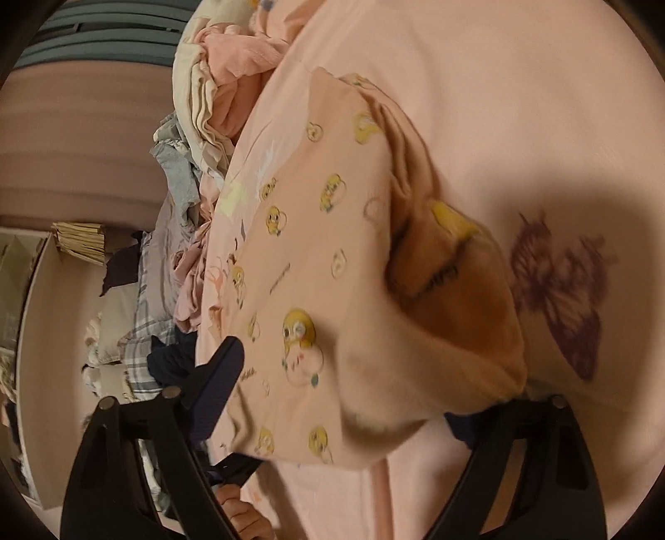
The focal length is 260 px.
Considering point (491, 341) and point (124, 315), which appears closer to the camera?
point (491, 341)

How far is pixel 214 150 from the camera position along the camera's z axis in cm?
34.3

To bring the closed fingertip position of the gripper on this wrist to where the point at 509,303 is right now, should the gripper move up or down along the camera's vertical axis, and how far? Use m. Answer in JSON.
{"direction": "up", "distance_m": 0.026}

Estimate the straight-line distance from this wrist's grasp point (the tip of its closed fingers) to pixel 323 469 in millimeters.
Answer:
108

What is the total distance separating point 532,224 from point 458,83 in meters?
0.076

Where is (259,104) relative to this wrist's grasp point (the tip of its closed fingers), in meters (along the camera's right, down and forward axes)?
(-0.102, -0.265, 0.156)

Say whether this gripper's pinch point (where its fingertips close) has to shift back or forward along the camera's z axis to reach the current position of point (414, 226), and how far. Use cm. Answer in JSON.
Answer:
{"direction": "back", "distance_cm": 3.3}

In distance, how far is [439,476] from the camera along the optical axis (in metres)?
0.079

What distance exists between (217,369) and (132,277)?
1.398 metres

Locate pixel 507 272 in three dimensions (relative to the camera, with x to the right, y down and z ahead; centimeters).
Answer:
(6.1, 0.1, 7.4)

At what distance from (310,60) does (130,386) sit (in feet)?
3.557

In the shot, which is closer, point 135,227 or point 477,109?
point 477,109

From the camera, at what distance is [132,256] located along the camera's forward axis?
1.096 m

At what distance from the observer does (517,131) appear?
0.221 ft

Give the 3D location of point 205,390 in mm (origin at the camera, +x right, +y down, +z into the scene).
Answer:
(-45, 42, 74)

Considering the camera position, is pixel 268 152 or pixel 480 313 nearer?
pixel 480 313

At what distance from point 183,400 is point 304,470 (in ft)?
0.517

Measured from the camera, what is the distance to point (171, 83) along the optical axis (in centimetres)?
74.3

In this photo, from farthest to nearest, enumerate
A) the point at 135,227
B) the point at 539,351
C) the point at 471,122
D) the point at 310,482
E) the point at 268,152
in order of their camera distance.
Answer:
the point at 135,227, the point at 268,152, the point at 310,482, the point at 471,122, the point at 539,351

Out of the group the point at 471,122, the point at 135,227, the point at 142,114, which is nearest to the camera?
the point at 471,122

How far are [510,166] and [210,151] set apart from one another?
0.406 meters

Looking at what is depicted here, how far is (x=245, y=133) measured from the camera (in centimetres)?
31.7

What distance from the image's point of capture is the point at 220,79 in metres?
0.235

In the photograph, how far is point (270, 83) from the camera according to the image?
26.2cm

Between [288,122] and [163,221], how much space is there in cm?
102.0

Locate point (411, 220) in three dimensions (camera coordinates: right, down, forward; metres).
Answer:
(0.031, -0.020, 0.098)

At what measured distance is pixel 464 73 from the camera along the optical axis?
0.270ft
